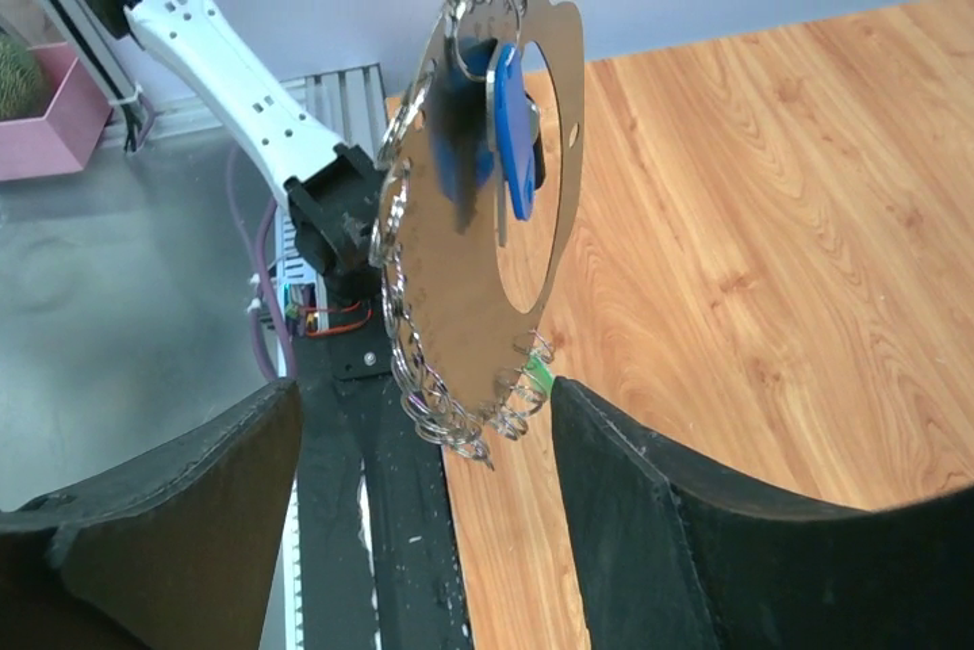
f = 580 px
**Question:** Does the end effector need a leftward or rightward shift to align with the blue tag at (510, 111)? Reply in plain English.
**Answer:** In the photo, the blue tag at (510, 111) is found to the right of the gripper.

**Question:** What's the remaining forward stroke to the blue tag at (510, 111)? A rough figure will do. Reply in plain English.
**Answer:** To be level with the blue tag at (510, 111), the gripper must still advance 3 centimetres.

